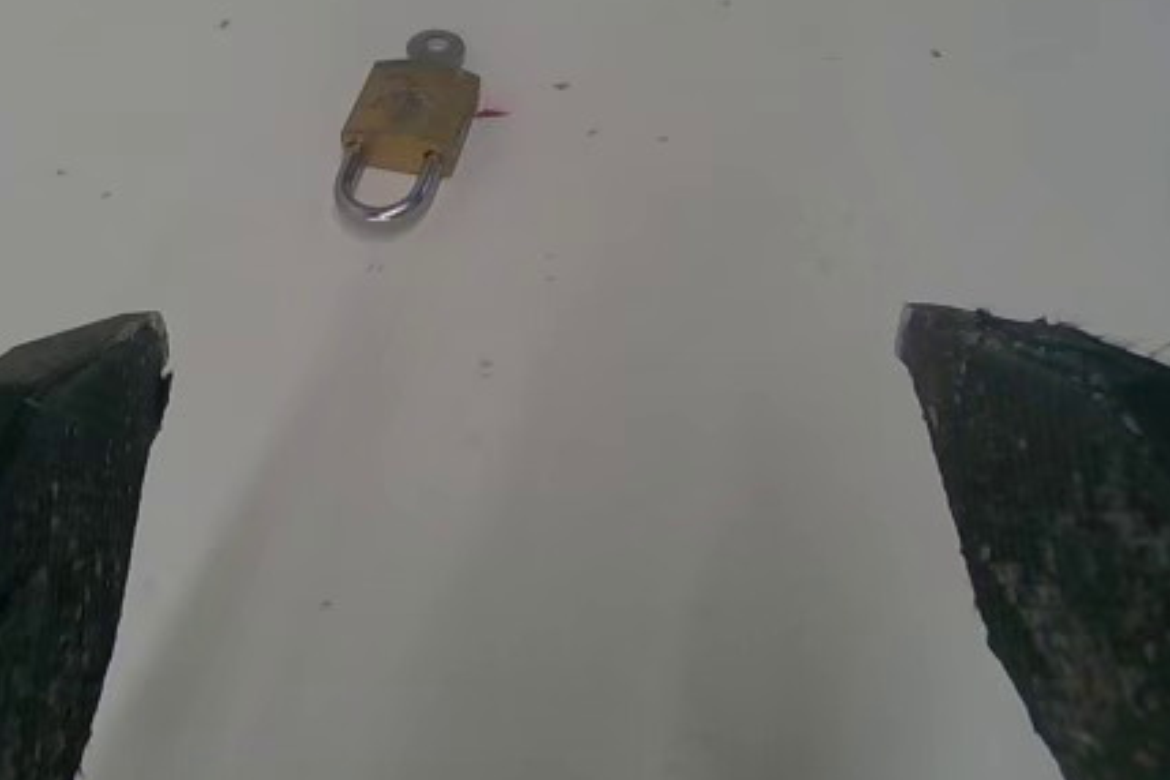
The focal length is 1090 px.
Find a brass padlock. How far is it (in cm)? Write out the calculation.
Pixel: (415, 105)
Edges: (351, 106), (458, 147)
Span in pixels = sqrt((458 - 351)^2 + (147 - 106)^2) = 115 px
Real span ≈ 2.4 cm
Distance from the camera = focal length * real span / span in pixels = 1090 * 2.4 / 115 = 22.7 cm
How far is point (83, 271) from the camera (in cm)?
21.2
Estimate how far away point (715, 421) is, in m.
0.18
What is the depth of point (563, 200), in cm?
21.2
